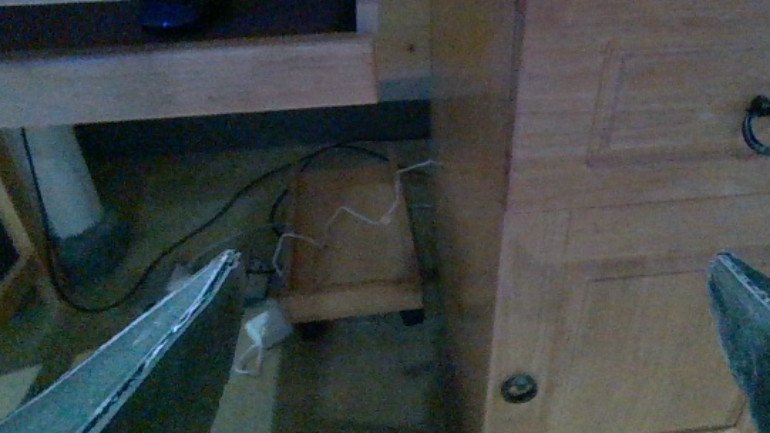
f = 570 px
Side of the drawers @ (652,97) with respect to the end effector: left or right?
right

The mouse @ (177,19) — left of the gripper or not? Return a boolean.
true

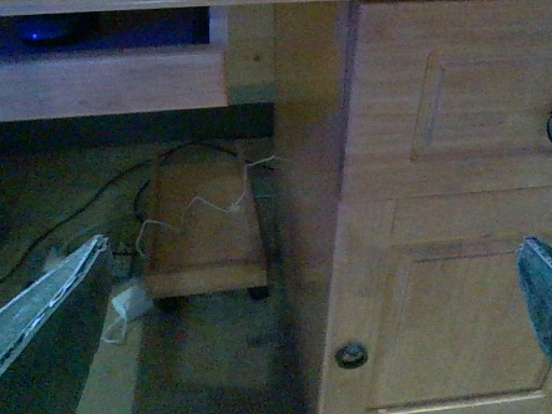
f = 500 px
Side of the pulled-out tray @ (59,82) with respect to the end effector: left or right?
left

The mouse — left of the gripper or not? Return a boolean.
true

